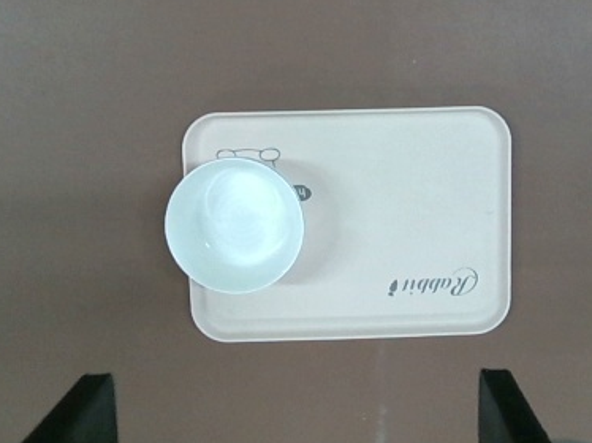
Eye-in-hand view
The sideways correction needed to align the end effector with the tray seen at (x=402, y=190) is 7 cm right.
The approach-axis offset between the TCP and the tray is 42 cm.
